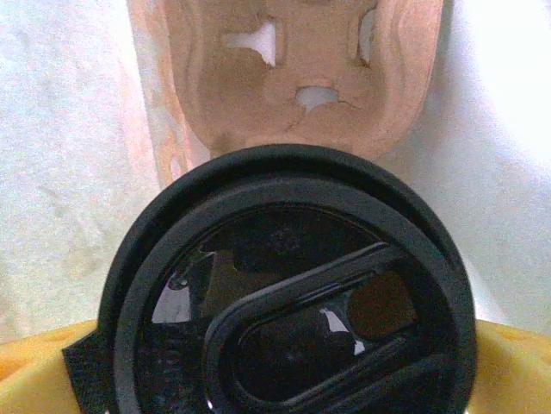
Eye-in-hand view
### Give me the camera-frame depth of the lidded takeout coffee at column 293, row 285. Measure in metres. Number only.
0.07

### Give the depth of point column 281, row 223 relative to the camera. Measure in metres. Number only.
0.08

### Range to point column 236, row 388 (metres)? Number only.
0.08

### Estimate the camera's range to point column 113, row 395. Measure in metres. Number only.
0.08

